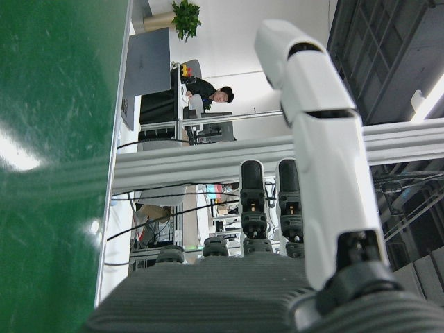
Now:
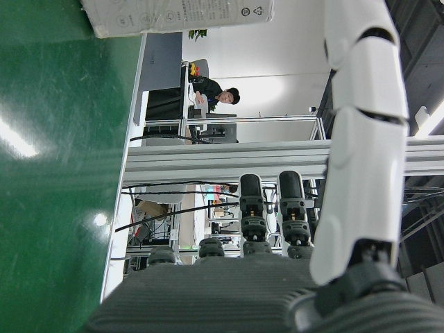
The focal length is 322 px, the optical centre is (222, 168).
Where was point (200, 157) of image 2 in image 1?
[192, 158]
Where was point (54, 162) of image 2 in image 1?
[40, 174]
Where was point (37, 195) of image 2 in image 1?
[24, 207]
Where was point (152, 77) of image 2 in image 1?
[143, 81]
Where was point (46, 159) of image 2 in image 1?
[31, 171]
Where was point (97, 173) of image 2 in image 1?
[86, 181]
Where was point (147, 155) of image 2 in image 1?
[140, 159]
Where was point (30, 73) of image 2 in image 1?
[7, 89]
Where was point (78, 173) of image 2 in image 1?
[66, 183]
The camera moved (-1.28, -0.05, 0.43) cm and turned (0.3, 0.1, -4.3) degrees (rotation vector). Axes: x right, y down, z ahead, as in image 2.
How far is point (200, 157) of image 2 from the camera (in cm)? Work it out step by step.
Match in image 1: (192, 158)
Lens distortion: small
With the camera's turn undone = (192, 158) rotated by (-0.3, -0.1, 4.3) degrees = (192, 157)
Shift in x = 192 - 200 = -8 px, too small to triangulate
Estimated depth ≈ 54.1 cm
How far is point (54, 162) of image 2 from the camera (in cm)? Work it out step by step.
Match in image 1: (40, 174)
Lens distortion: small
With the camera's turn undone = (40, 174) rotated by (-0.3, -0.1, 4.3) degrees = (39, 162)
Shift in x = 39 - 54 = -15 px
Pixels from centre = 39 - 222 = -183 px
Depth = (focal length * move right - pixels from centre * move ahead) / shift = (322 * (-1.28) - (-183) * 0.43) / (-15) = (-412.16 - (-78.69)) / (-15) = -333.47 / (-15) = 22.2 cm
